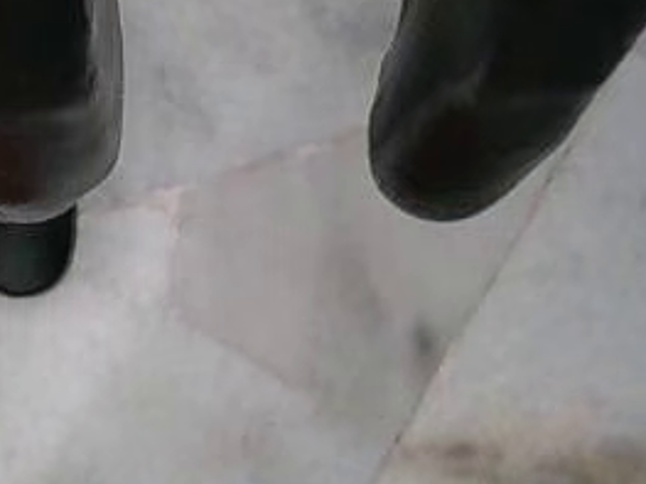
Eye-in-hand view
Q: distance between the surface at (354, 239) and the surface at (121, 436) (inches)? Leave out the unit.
7.6
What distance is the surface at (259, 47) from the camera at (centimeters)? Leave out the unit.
61.8
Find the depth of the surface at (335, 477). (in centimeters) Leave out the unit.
62.6
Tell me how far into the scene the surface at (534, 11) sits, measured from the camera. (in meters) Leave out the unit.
0.070
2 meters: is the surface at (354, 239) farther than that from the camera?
No.
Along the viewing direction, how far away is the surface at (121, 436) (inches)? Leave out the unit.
23.4
